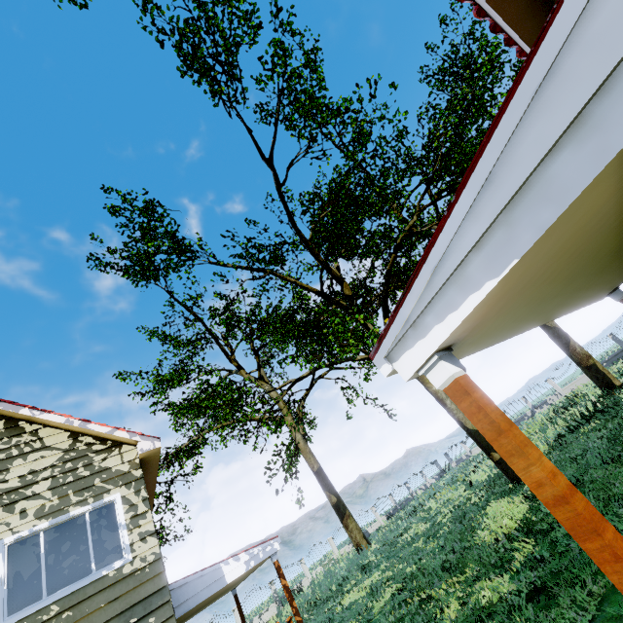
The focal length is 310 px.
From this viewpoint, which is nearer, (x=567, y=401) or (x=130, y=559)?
(x=130, y=559)

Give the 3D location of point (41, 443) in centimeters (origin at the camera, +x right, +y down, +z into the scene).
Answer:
(-628, 307, 724)

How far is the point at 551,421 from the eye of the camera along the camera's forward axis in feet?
64.7

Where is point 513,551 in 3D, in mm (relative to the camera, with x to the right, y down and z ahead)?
(4666, 5543, 7195)

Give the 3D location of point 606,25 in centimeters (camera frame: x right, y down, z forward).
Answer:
(112, -109, 118)

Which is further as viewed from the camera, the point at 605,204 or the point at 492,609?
the point at 492,609

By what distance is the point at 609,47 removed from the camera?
3.89 ft

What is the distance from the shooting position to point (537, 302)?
2.57 metres

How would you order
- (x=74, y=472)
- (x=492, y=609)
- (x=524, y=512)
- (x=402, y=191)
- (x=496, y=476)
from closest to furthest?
(x=492, y=609)
(x=74, y=472)
(x=524, y=512)
(x=402, y=191)
(x=496, y=476)

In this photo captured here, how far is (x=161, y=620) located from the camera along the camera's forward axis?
233 inches

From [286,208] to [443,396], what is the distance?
12401mm

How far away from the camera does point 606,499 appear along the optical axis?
6.12 meters

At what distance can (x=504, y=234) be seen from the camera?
155 cm

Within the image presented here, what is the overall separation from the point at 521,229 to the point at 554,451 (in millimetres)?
15563

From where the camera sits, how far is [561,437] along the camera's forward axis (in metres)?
14.5

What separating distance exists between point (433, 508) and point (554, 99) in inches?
1001

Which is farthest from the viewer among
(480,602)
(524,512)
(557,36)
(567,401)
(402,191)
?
(567,401)

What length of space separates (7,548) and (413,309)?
8782 mm

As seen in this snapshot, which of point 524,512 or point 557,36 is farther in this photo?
point 524,512

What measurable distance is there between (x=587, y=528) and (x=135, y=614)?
790 centimetres

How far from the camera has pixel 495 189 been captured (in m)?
1.55

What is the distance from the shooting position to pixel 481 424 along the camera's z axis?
71.5 inches

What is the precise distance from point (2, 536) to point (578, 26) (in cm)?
1006
